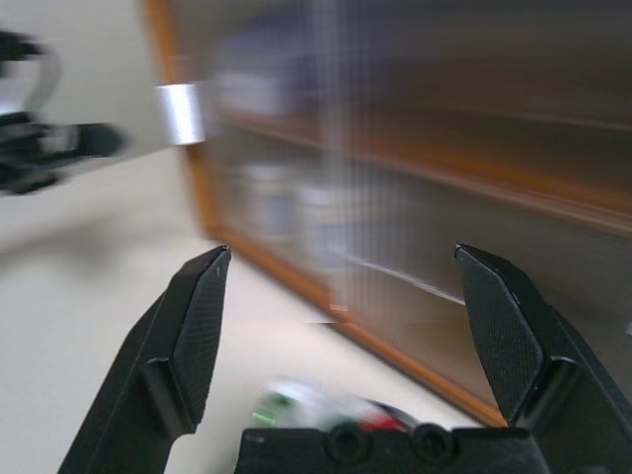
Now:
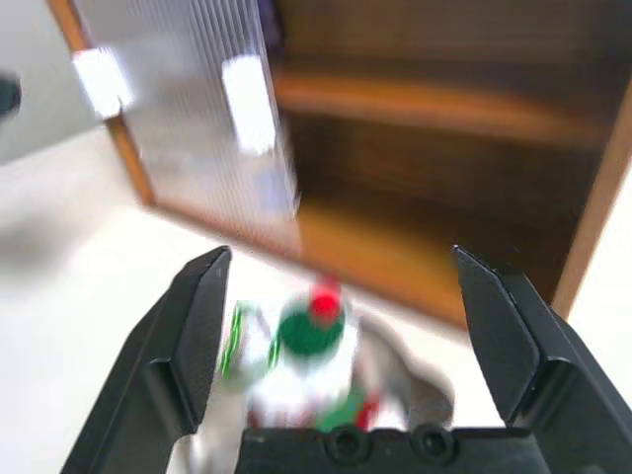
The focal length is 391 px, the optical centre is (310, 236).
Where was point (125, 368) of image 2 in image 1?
on the gripper
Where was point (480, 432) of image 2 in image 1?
on the gripper
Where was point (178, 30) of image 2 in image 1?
[260, 73]
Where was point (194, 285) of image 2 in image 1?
on the gripper
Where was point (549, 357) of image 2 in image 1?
on the gripper
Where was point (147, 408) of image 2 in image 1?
on the gripper
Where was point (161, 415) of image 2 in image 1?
on the gripper
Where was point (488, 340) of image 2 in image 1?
on the gripper
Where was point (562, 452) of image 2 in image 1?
on the gripper
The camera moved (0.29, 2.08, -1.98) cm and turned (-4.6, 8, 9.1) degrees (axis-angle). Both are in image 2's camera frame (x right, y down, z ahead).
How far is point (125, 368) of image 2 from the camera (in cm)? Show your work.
Same point in image 1: it moves with the camera, so can't triangulate
Estimated depth ≈ 6.8 cm
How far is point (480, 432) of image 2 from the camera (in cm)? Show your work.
Same point in image 1: it moves with the camera, so can't triangulate
Estimated depth ≈ 6.5 cm
